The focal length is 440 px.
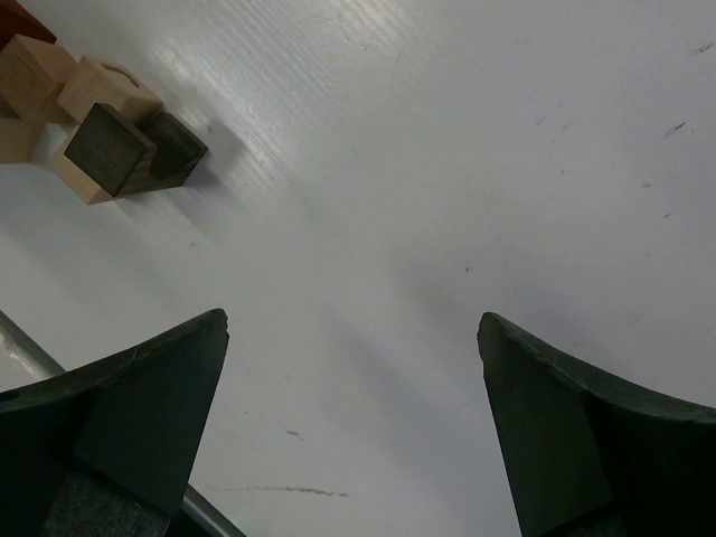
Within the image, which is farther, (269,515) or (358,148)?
(269,515)

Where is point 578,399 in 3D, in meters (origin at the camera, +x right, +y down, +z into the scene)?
(0.038, 0.024, 0.078)

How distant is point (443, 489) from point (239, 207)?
22.0cm

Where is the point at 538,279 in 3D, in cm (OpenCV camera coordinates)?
(9.5, 0.7, 24.2)

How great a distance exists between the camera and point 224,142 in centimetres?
24.4

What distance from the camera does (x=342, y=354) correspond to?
26.9cm

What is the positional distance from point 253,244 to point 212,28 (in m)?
0.117

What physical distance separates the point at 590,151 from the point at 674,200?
50 millimetres

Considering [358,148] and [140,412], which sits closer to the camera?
[140,412]

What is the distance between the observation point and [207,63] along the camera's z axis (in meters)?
0.234

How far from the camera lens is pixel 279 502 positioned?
30.6 centimetres

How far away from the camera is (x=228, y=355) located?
0.279 meters

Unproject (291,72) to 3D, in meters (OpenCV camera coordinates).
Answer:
(-0.040, -0.102, 0.230)

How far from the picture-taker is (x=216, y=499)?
31.3 cm

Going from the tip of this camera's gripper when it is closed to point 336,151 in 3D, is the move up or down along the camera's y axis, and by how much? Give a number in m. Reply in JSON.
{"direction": "up", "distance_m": 0.080}

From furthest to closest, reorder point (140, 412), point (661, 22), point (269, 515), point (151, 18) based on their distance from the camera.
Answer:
point (269, 515), point (151, 18), point (661, 22), point (140, 412)

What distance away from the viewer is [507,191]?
0.232 meters

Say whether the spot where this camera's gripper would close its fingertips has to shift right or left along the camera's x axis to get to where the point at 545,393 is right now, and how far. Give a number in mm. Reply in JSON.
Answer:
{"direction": "right", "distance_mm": 43}

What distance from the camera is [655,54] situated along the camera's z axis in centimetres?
20.7

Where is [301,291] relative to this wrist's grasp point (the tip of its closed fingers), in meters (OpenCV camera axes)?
(-0.034, -0.004, 0.112)

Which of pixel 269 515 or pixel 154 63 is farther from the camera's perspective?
pixel 269 515

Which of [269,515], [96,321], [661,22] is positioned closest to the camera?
[661,22]

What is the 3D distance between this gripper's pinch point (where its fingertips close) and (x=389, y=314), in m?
0.111

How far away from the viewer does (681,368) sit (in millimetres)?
245

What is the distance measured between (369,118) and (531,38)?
8.7cm

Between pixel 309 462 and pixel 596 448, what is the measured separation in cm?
25.6

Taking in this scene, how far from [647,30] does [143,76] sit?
0.844ft
